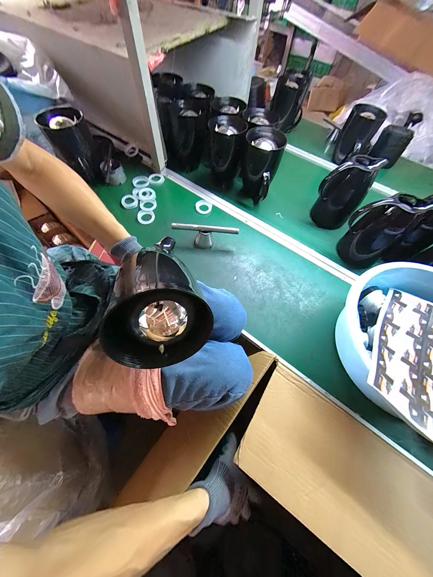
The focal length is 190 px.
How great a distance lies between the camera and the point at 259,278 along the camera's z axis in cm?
58.0

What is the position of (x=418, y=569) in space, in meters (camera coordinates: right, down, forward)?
(0.313, 0.435, 0.296)

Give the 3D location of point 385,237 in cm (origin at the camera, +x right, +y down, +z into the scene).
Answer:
(48.6, -14.7, 55.1)

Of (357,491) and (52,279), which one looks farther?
(357,491)

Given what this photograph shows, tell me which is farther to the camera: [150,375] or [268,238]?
[268,238]

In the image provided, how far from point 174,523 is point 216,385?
0.184 metres

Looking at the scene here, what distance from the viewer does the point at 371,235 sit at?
57.0cm

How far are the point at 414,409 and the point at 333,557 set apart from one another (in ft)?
1.087

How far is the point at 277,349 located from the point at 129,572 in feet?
1.324

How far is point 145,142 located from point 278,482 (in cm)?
111.3

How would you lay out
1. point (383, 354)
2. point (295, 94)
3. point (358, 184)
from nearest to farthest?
point (383, 354) → point (358, 184) → point (295, 94)

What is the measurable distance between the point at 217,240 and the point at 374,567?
27.37 inches

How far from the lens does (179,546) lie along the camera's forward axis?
0.415 meters

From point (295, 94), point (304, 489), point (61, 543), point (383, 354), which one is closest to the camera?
point (61, 543)

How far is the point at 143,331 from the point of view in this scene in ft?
0.836

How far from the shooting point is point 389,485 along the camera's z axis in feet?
1.151

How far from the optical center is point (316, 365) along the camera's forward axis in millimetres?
469

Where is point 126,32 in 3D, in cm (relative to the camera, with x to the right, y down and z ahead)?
(-22.0, -62.5, 46.8)

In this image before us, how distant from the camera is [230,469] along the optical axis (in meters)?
0.366

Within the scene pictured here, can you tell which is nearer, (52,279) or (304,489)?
(52,279)

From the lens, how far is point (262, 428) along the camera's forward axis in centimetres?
36.4

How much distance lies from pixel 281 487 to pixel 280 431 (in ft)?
0.253

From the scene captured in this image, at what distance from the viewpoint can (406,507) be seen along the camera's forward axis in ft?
1.104
